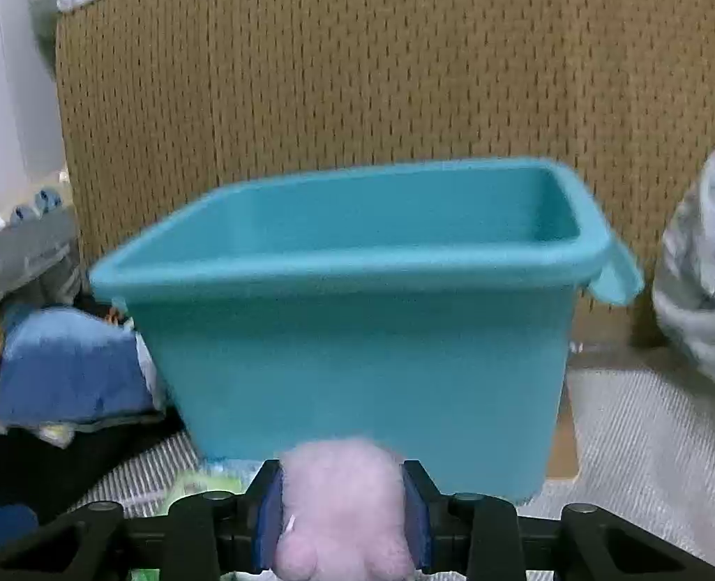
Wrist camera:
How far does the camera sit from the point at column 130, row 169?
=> ~0.517 m.
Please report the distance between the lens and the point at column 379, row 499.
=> ~0.115 m.
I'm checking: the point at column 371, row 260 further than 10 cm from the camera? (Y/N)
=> Y.
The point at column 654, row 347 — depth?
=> ~0.383 m.
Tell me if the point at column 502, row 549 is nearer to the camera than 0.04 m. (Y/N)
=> N.
